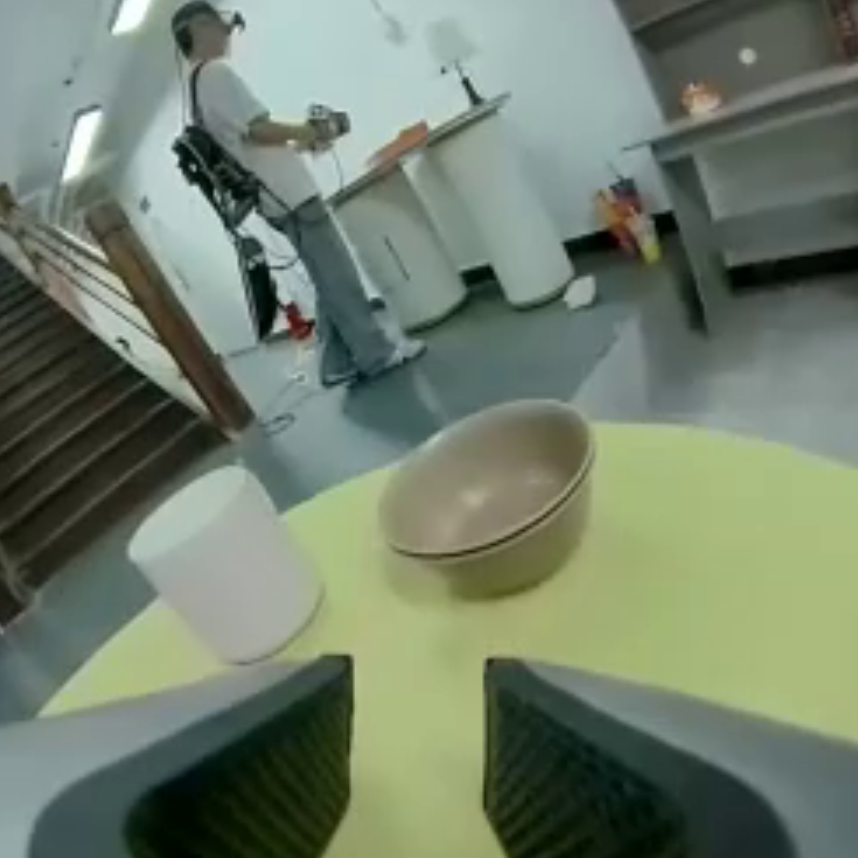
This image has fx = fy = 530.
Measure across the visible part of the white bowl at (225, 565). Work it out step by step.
Physical size ~ 7.8 cm
Edge pixels: (176, 612), (285, 525)
Size in pixels = sqrt((285 - 176)**2 + (612 - 525)**2) = 139 px
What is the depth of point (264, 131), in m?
1.715
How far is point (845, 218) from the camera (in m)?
1.375
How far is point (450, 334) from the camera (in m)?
2.151
